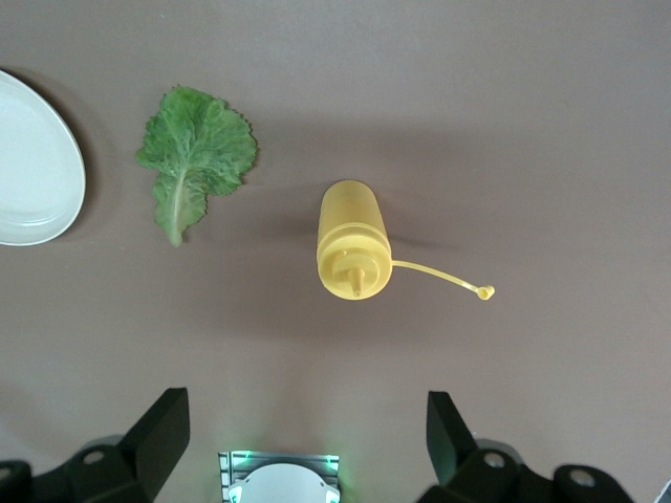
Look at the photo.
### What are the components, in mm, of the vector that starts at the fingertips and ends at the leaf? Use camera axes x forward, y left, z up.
(273, 139, 178)

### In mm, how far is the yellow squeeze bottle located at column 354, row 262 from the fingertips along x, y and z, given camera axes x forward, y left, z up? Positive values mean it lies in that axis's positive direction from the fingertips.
(161, -24, 52)

